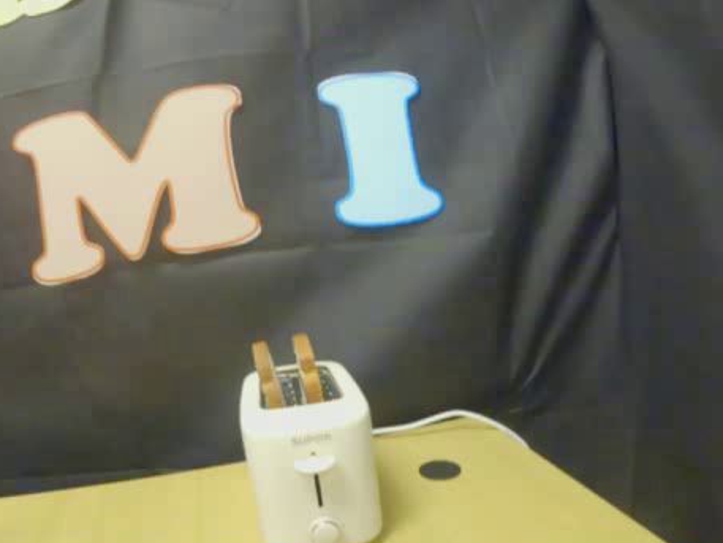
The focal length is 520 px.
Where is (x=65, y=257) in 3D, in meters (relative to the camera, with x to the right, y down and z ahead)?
(-0.441, -0.052, 0.682)

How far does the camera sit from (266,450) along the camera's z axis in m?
0.418

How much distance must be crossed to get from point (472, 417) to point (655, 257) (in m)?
0.484

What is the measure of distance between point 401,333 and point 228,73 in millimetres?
570

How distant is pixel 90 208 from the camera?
70.2cm

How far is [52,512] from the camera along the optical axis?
0.512m

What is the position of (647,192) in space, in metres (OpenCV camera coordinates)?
(0.524, -0.203, 0.840)

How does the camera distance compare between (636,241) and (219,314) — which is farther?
(636,241)

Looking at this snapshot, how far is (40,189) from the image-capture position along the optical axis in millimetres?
673

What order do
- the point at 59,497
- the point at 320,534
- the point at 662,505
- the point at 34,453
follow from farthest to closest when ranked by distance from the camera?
the point at 662,505
the point at 34,453
the point at 59,497
the point at 320,534

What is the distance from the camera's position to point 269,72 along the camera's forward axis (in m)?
0.800

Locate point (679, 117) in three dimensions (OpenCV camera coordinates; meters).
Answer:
(0.568, -0.368, 0.768)

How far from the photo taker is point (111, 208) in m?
0.714

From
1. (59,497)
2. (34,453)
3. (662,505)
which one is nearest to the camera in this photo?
(59,497)

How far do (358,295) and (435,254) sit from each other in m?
0.142

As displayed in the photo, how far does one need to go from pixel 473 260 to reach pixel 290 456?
49.7 centimetres

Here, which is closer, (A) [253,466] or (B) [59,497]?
(A) [253,466]

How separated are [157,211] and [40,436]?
17.68 inches

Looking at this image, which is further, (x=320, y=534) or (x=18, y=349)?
(x=18, y=349)

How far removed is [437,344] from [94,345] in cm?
53.4

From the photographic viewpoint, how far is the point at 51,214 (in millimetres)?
677

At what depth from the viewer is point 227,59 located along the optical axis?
31.03 inches

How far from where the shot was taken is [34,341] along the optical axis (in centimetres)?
66.8
